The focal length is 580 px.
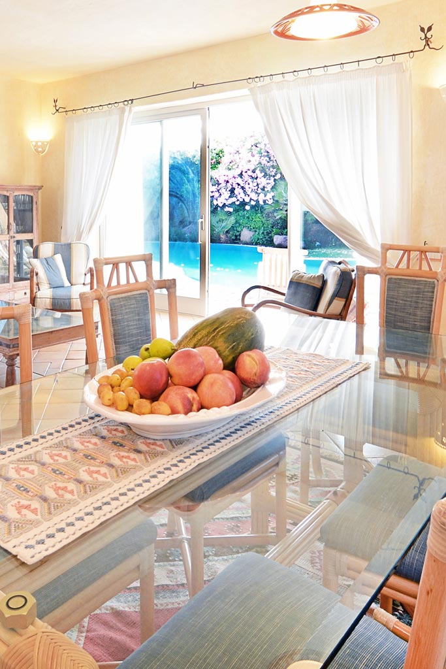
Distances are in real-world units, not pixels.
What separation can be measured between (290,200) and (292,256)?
51cm

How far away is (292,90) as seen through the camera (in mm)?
4723

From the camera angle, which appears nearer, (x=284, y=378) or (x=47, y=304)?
(x=284, y=378)

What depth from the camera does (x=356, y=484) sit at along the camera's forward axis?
1.14m

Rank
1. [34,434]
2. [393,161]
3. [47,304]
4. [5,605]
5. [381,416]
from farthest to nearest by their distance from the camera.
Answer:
[47,304] → [393,161] → [381,416] → [34,434] → [5,605]

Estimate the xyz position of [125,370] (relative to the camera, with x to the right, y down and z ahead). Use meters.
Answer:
(-0.22, 0.08, 1.29)

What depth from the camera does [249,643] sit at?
934 millimetres

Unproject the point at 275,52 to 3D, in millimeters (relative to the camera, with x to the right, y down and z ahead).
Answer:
(443, -2362, 4867)

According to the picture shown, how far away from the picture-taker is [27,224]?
267 inches

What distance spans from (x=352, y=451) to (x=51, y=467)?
637 millimetres

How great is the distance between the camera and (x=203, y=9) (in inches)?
172

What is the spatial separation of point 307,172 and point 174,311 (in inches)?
109

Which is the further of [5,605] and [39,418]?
[39,418]

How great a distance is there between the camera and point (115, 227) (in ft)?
22.7

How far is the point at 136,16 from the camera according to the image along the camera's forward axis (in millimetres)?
4570

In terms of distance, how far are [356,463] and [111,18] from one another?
4575 millimetres

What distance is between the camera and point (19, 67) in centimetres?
634

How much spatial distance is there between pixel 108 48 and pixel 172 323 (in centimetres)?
418

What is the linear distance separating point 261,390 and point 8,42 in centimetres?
533

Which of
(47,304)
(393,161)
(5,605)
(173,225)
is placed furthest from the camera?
(173,225)

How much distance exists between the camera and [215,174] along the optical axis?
7.23 meters

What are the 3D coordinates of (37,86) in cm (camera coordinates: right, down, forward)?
(-227, -303, 711)

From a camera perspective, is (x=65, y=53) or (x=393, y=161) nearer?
(x=393, y=161)
